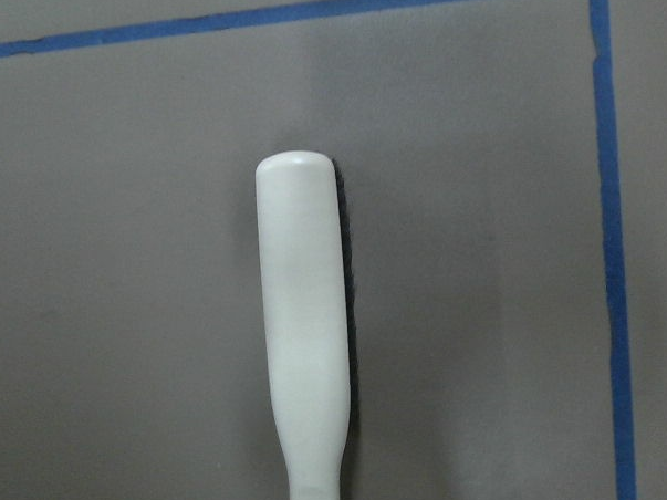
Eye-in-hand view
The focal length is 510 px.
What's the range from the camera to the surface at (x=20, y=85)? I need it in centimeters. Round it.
32 centimeters.
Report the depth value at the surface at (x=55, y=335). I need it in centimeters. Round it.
32 centimeters.
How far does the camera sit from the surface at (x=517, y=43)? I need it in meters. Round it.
0.28 meters.
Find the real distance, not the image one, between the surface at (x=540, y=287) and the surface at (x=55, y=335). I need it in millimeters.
294 millimeters.
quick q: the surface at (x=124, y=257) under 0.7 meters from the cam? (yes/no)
Yes.
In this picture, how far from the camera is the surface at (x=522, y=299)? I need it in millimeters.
282 millimeters.
